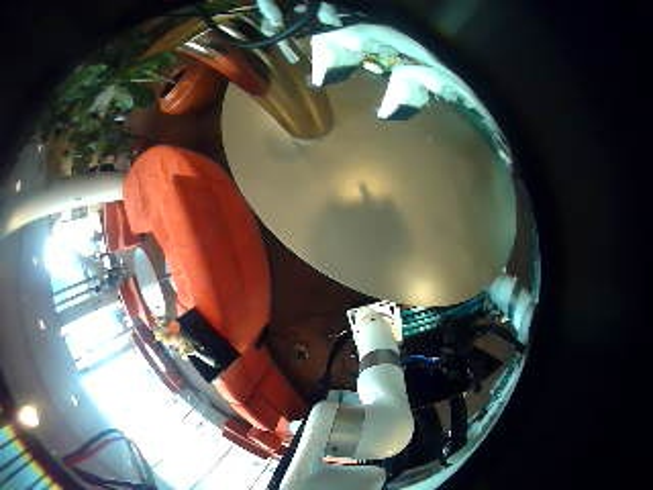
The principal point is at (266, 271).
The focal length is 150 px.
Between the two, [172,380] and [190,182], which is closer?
[190,182]

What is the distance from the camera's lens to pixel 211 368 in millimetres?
809

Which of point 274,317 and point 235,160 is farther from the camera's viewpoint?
point 274,317

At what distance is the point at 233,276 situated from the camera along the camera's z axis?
0.84 meters

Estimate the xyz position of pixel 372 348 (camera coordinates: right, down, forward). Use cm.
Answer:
(21.8, 15.7, 25.3)

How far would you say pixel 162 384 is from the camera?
2.96 meters

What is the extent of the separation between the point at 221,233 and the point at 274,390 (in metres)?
1.62

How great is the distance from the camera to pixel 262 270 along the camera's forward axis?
112.7 cm

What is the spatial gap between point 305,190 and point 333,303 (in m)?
0.94

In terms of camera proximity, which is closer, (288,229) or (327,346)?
(288,229)

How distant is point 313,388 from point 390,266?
1770mm

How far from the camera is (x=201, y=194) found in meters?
0.74

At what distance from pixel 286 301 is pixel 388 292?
38.72 inches

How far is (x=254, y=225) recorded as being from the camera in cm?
111.6

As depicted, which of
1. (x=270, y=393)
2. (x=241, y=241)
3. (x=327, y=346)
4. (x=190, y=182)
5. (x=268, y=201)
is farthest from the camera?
(x=270, y=393)

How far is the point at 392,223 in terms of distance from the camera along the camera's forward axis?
220 mm

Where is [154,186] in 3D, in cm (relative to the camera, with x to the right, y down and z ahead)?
(-104.4, -79.3, 109.8)

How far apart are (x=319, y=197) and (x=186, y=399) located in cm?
541.1

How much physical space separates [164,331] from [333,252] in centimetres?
91.2

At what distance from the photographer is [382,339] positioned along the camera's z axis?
25.5 cm

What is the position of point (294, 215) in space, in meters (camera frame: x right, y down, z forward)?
(0.060, -0.118, 0.305)

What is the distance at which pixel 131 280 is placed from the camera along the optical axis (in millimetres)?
2332

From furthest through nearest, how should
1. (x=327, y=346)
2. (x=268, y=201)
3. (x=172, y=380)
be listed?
(x=172, y=380)
(x=327, y=346)
(x=268, y=201)
